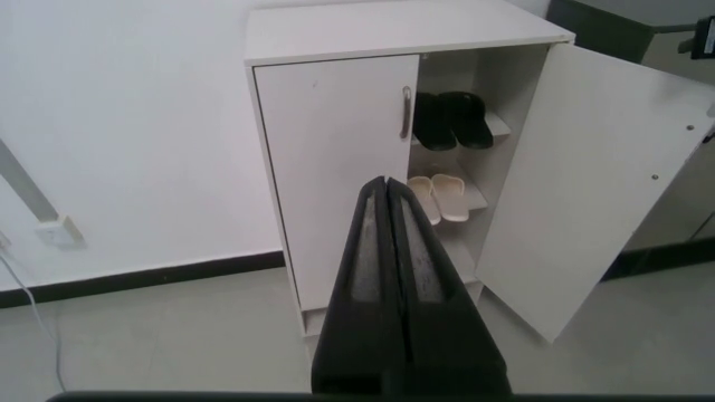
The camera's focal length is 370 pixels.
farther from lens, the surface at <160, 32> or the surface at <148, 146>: the surface at <148, 146>
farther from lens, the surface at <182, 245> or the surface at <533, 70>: the surface at <182, 245>
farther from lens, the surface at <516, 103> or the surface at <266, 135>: the surface at <516, 103>
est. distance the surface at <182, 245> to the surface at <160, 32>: 57 cm
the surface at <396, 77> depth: 55 cm
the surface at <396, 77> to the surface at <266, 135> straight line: 21 cm
